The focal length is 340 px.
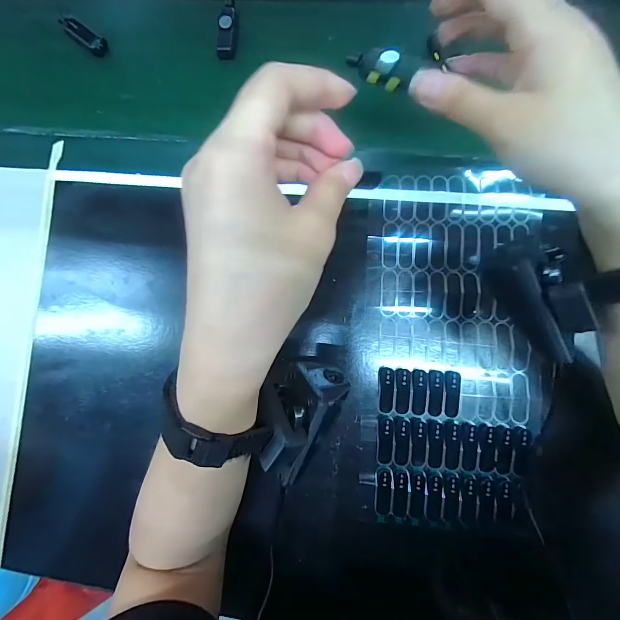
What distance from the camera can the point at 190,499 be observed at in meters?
0.185

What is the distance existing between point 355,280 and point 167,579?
0.244m

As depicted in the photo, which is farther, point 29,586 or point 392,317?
point 29,586

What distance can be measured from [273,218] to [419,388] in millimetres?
218

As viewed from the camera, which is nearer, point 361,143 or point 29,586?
point 361,143

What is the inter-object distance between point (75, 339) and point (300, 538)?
10.38 inches

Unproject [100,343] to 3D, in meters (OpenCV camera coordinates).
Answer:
(-0.193, 0.031, 0.312)

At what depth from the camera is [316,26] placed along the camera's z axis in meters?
0.324

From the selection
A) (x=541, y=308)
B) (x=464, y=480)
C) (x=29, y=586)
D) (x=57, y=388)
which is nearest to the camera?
(x=541, y=308)

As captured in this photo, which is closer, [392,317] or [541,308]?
[541,308]

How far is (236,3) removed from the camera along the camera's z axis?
332 mm

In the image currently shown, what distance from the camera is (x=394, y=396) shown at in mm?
287

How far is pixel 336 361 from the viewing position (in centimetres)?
29.2

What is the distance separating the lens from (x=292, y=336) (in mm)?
287

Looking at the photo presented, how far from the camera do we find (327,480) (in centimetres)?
28.6

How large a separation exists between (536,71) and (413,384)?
0.698 feet

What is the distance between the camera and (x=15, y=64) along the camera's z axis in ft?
1.191

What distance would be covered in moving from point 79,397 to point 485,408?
0.353 metres

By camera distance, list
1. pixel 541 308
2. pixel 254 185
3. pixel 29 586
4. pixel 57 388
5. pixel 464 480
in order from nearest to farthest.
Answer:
1. pixel 254 185
2. pixel 541 308
3. pixel 464 480
4. pixel 57 388
5. pixel 29 586

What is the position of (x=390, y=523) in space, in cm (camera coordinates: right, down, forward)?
(6.5, 17.2, 28.2)

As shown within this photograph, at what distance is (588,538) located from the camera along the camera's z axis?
25.1 centimetres

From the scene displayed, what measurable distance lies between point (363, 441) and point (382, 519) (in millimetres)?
63

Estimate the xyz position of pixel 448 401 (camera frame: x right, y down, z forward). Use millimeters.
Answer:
(113, 75, 284)
